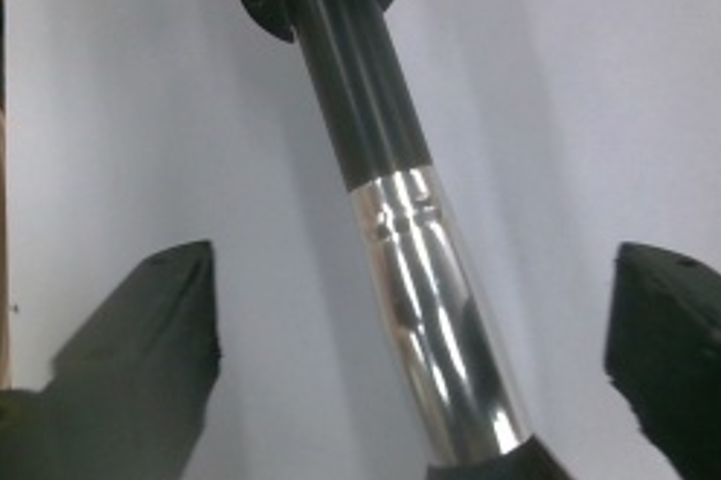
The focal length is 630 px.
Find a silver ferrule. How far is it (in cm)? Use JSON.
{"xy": [446, 344], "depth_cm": 10.4}
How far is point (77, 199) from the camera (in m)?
0.188
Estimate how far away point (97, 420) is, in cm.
6.7
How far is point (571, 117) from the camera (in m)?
0.173
